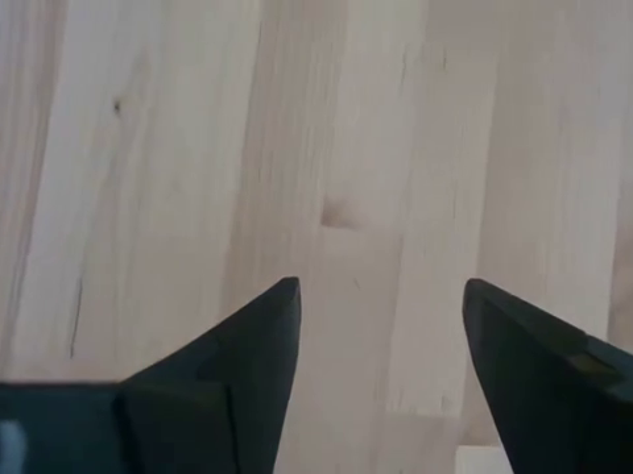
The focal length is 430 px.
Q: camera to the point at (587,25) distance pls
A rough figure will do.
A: In this image, the depth of the point at (587,25) is roughly 10 inches.
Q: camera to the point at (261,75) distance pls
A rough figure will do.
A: In this image, the depth of the point at (261,75) is roughly 9 inches.
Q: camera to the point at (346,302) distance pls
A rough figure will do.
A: In this image, the depth of the point at (346,302) is roughly 9 inches.
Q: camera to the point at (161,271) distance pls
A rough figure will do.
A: In this image, the depth of the point at (161,271) is roughly 9 inches.
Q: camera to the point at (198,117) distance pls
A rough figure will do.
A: In this image, the depth of the point at (198,117) is roughly 9 inches.
